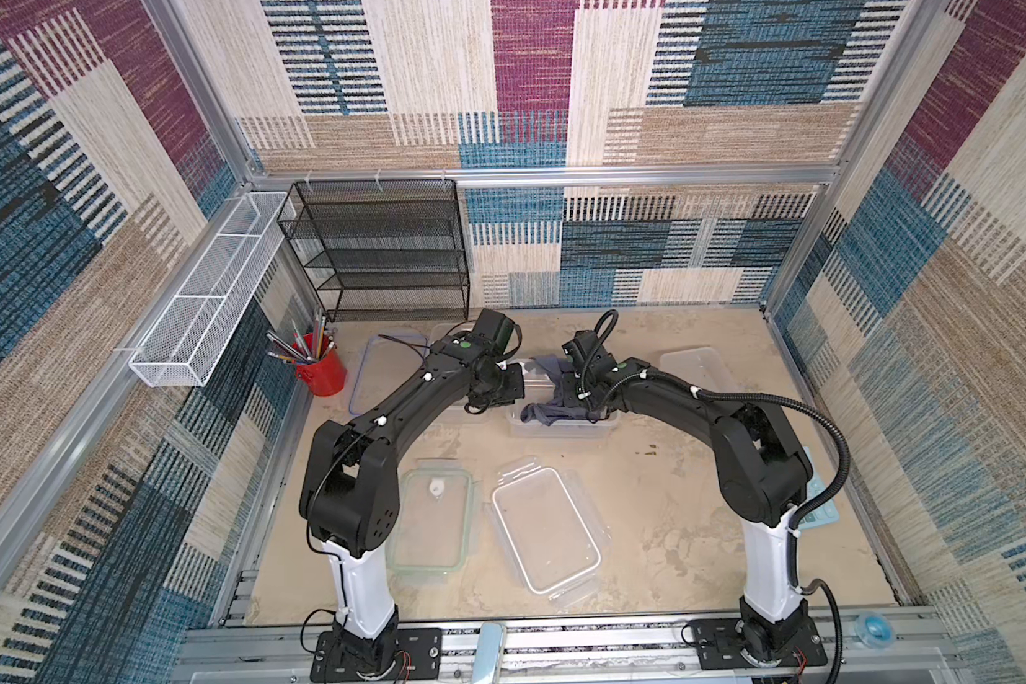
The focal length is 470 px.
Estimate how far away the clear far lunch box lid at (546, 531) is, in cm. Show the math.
Real size ≈ 22.3 cm
Edges: (490, 507), (602, 555)
Size in pixels = √((602 − 490)² + (555 − 507)²) = 122 px
Distance = focal length × real size ÷ size in pixels = 470 × 22.3 ÷ 122 = 85.9 cm
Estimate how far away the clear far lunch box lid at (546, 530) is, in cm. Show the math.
Real size ≈ 22.1 cm
Edges: (522, 585), (569, 474)
Size in pixels = √((569 − 522)² + (585 − 474)²) = 121 px
Distance = focal length × real size ÷ size in pixels = 470 × 22.1 ÷ 121 = 85.8 cm
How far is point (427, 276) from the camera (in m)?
1.18
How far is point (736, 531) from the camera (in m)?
0.87
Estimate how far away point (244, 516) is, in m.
0.93
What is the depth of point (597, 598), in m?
0.80
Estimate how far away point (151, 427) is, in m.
0.71
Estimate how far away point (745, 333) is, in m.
1.18
